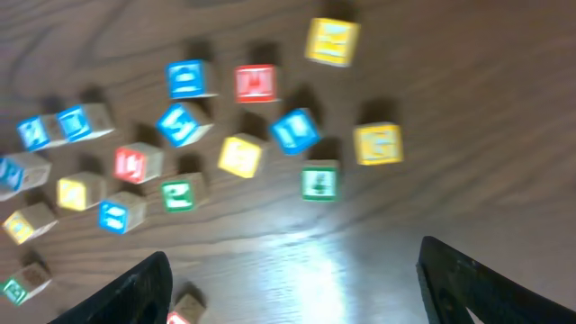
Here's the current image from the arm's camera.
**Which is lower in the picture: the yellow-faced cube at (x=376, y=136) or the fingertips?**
The fingertips are lower in the picture.

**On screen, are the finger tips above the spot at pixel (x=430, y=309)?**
Yes.

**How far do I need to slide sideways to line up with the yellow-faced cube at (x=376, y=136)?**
2.8in to the right to line up with the yellow-faced cube at (x=376, y=136).

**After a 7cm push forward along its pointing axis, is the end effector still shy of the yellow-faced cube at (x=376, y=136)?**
yes

